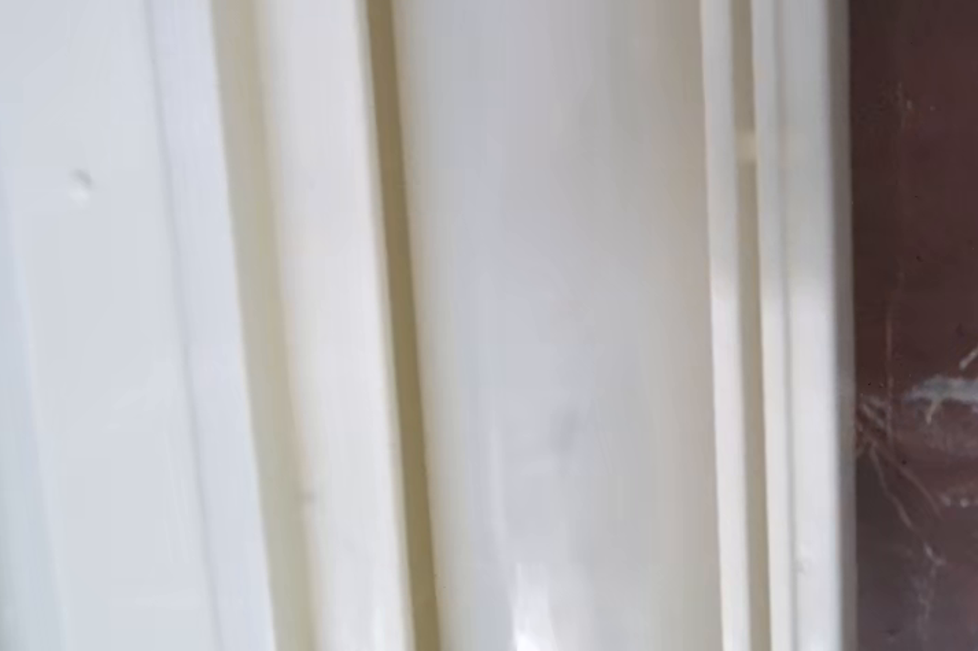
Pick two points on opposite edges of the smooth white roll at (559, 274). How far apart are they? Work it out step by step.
Actual size ≈ 4.3 cm
Edge pixels: (413, 280), (706, 269)
Apparent size = √((706 - 413)² + (280 - 269)²) = 293 px
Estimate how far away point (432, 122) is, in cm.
12.9
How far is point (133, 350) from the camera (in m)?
0.158
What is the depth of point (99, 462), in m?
0.167
